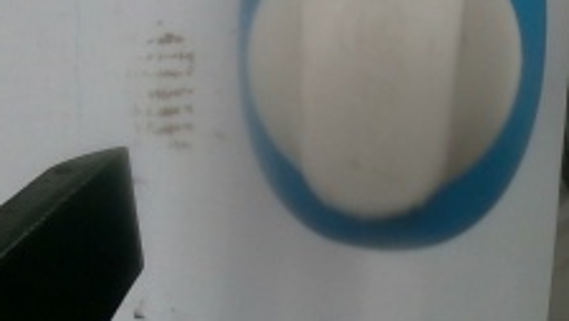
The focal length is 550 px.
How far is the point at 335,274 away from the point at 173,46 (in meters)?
0.175

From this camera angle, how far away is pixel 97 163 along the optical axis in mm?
91

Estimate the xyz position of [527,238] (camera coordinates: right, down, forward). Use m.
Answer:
(0.145, 0.047, 0.318)

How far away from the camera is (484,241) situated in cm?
32.3

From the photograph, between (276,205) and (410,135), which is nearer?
(410,135)

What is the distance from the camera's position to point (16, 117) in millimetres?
376

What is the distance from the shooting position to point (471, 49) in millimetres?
63

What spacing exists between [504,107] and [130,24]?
0.325 meters

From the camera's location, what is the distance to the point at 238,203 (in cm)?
35.0

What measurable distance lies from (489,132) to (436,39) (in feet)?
0.043

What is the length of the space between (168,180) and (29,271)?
11.36 inches

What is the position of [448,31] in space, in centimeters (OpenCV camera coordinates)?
(1.9, -1.5, 6.3)

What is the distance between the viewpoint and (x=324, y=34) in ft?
0.215

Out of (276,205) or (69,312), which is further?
(276,205)

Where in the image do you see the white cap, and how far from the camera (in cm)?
[385,66], 6.5 cm

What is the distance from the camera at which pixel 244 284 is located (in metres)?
0.354

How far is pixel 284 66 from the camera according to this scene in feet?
0.224

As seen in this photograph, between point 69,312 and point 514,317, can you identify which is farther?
point 514,317
